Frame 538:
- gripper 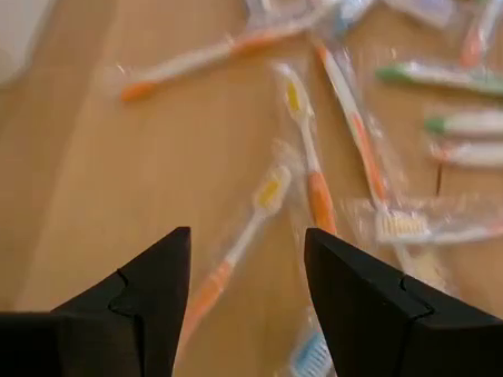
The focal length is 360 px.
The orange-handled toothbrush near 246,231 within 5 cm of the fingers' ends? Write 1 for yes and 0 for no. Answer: 0
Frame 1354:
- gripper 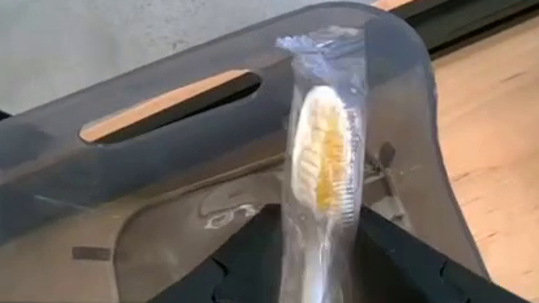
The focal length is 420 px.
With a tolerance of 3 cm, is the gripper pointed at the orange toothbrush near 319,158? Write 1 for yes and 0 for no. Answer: 1
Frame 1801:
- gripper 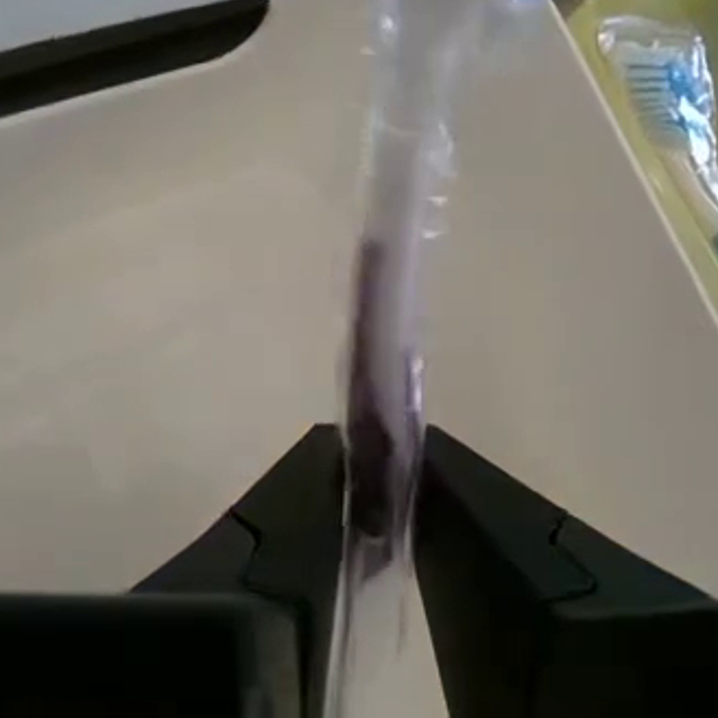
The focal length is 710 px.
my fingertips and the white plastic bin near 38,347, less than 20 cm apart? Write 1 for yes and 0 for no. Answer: 1
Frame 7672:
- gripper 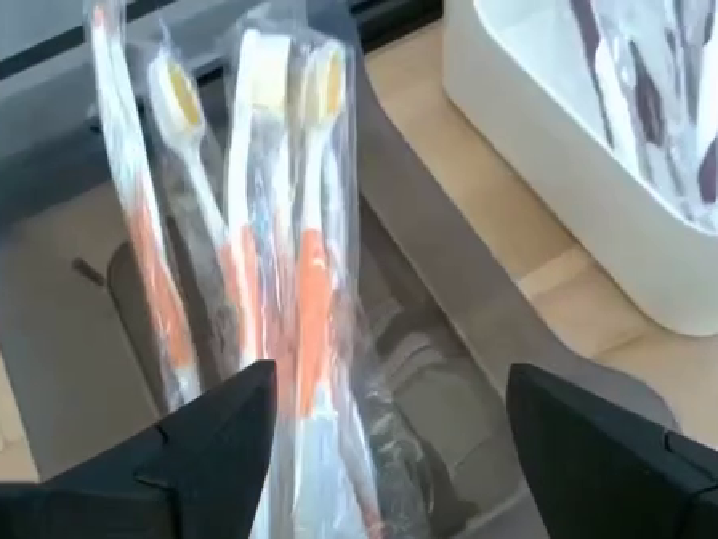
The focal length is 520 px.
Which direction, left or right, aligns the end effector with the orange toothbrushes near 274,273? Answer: left
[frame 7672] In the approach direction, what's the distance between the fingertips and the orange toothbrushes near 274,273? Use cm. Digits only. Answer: 5.4
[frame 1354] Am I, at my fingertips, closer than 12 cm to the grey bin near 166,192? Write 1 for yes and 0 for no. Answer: 1
